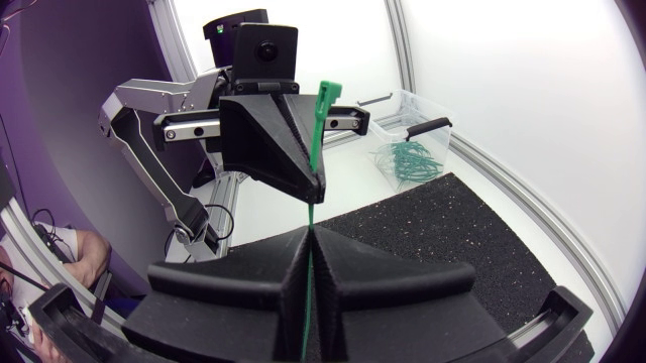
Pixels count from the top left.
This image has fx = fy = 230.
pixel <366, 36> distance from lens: 67cm
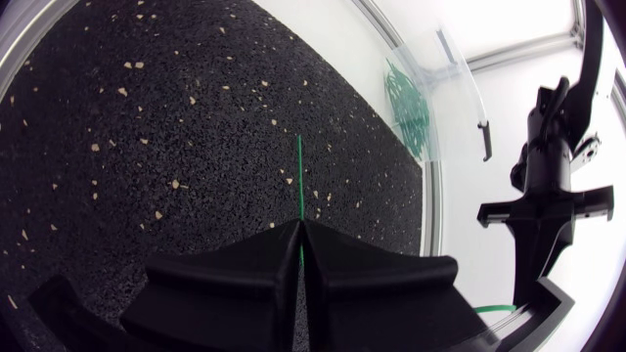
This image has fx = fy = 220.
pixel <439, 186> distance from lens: 48cm
